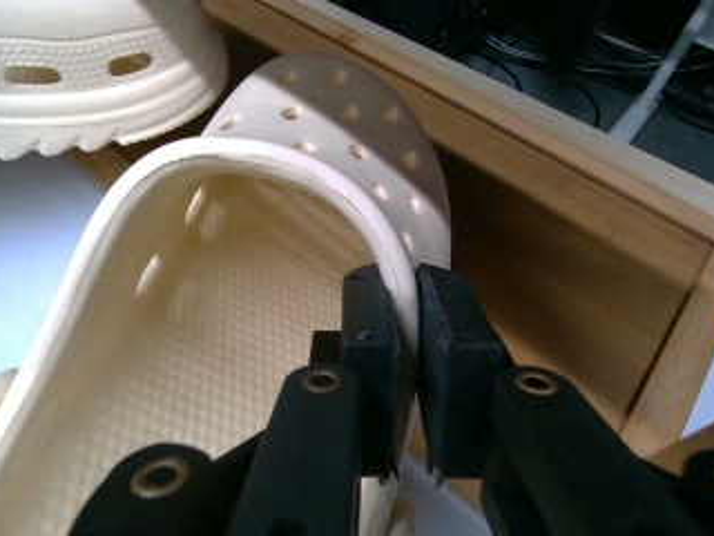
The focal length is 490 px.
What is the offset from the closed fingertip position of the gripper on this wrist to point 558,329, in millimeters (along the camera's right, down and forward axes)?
(87, 22, 116)

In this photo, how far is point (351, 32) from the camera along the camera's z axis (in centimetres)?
37.6

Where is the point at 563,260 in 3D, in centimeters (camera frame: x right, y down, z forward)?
(10.8, -0.4, 25.5)

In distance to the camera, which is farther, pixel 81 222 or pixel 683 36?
pixel 683 36

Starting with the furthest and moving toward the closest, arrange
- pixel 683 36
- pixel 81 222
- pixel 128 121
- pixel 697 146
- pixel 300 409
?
1. pixel 697 146
2. pixel 683 36
3. pixel 81 222
4. pixel 128 121
5. pixel 300 409

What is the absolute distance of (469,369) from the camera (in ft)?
0.245

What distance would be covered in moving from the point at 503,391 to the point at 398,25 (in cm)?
154.7

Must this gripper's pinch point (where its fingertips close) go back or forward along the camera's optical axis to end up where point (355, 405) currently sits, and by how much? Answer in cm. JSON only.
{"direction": "back", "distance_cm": 4.7}

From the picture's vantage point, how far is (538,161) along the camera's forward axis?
0.992 ft

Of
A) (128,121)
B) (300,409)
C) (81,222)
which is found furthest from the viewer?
(81,222)

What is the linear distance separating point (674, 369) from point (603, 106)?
66.53 inches

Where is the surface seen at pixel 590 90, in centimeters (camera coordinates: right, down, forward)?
(81.4, -62.0, 169.2)

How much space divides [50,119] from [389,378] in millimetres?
201

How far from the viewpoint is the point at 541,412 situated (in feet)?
0.208

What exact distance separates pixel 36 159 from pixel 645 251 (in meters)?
0.346

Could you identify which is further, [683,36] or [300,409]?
[683,36]

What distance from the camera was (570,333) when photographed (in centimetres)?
22.7

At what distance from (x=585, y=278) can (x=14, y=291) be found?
277 mm

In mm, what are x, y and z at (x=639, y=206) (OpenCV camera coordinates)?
(166, -36, 286)

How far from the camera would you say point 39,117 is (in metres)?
0.199

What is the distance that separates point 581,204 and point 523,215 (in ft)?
0.128

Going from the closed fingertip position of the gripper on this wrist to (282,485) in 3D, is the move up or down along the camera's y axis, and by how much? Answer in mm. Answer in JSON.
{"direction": "down", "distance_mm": 17}

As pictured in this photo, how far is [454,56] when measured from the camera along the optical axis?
1735mm

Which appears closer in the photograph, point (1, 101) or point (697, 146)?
point (1, 101)

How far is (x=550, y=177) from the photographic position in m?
0.295

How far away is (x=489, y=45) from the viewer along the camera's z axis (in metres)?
1.830

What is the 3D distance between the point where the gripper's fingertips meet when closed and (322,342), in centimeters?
2.5
